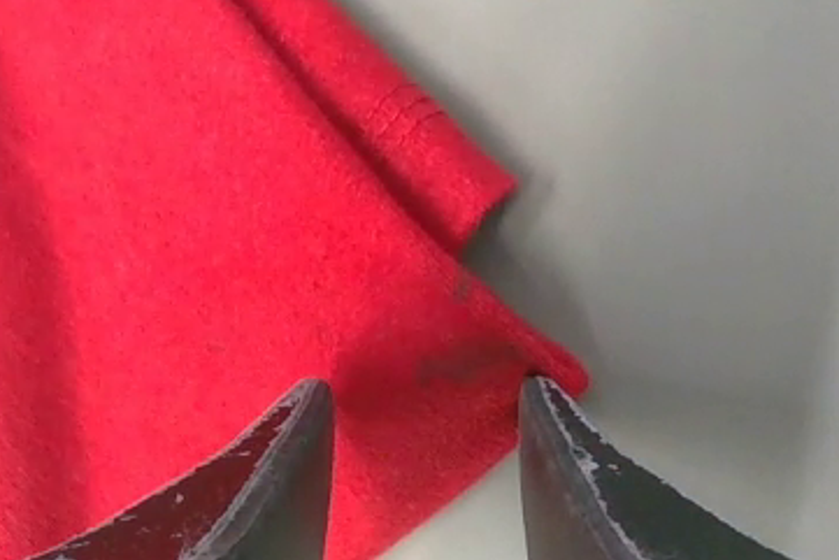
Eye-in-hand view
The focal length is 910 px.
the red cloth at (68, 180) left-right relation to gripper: left
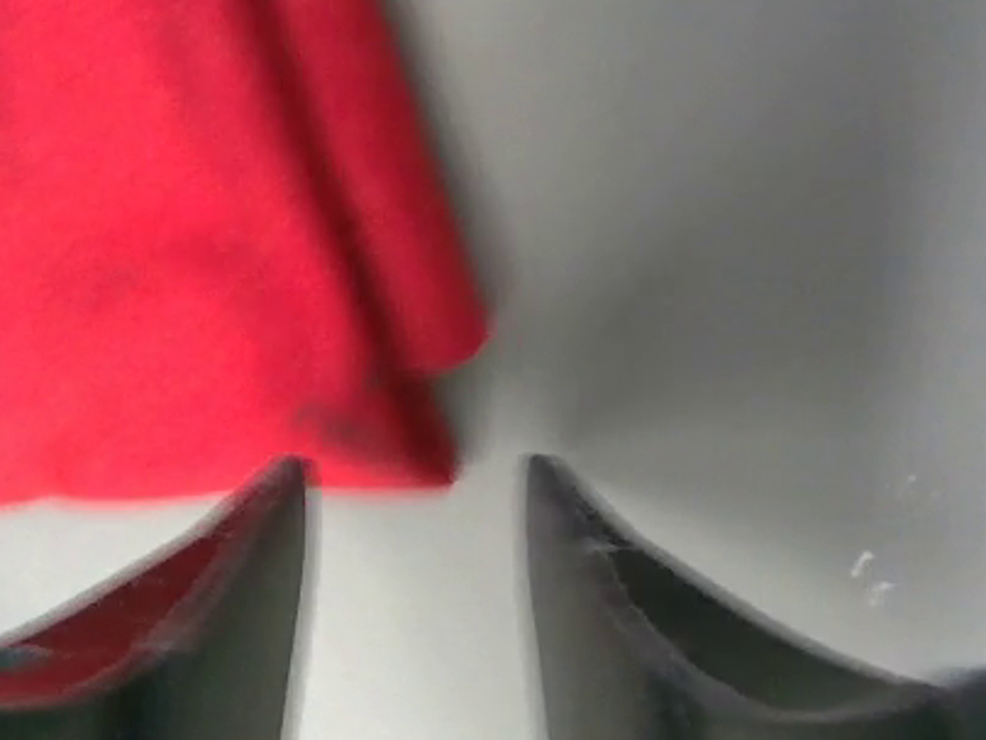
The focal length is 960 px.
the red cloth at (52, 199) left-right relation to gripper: left
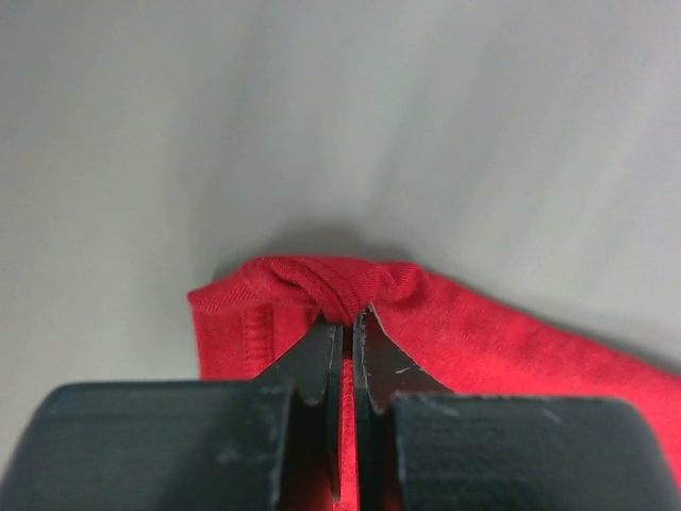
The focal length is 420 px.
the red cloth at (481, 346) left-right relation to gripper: right
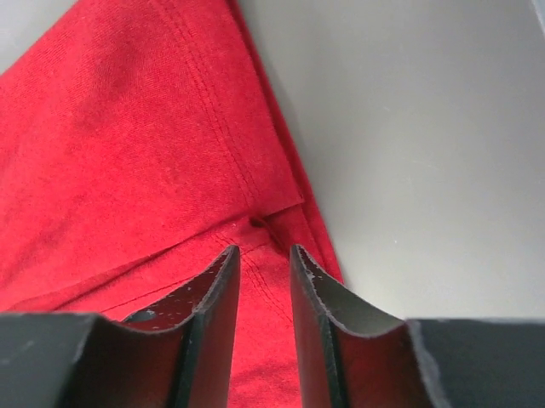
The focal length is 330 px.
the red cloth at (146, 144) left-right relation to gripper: left
